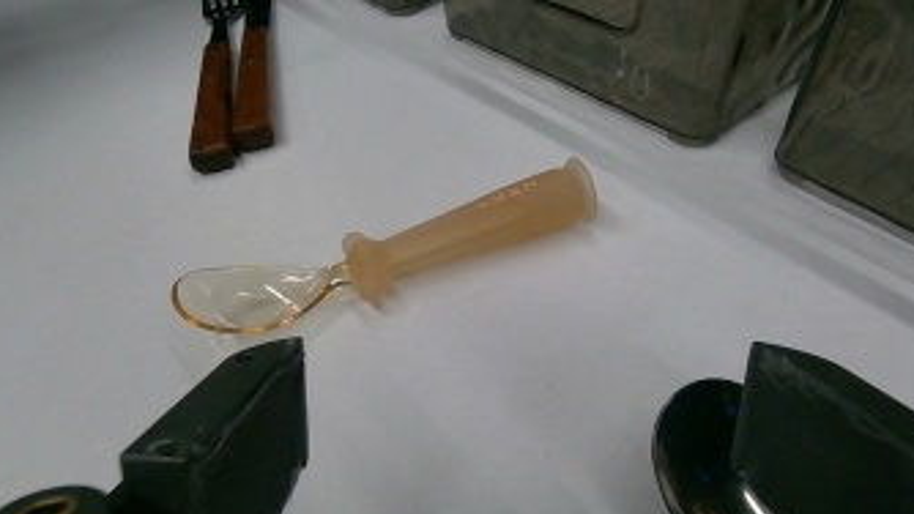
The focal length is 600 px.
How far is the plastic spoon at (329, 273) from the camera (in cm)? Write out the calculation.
Actual span ≈ 13.2 cm
Endpoints: (185, 316), (595, 195)
Span in pixels = √((595 - 185)² + (316 - 195)²) = 427 px
Distance from the camera = focal length · actual span / span in pixels = 600 · 13.2 / 427 = 18.5 cm
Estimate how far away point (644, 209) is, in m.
0.196
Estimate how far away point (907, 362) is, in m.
0.149
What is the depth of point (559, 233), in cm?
19.3
